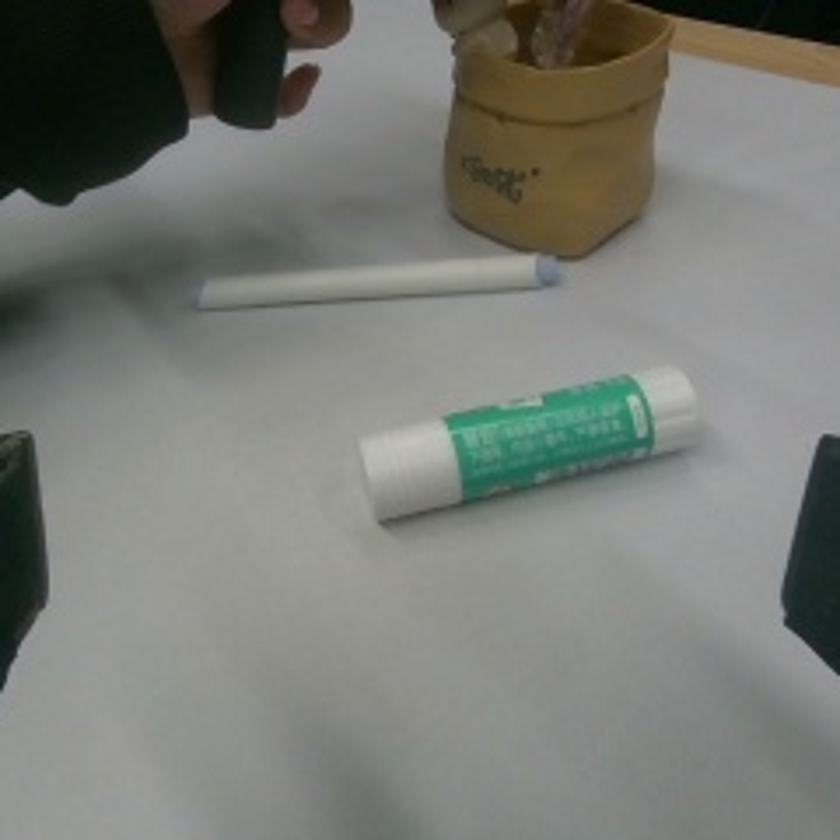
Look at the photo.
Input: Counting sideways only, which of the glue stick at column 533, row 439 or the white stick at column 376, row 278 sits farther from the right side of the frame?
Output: the white stick
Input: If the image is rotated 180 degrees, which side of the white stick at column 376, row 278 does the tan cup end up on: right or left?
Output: left
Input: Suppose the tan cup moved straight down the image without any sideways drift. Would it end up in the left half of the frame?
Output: no
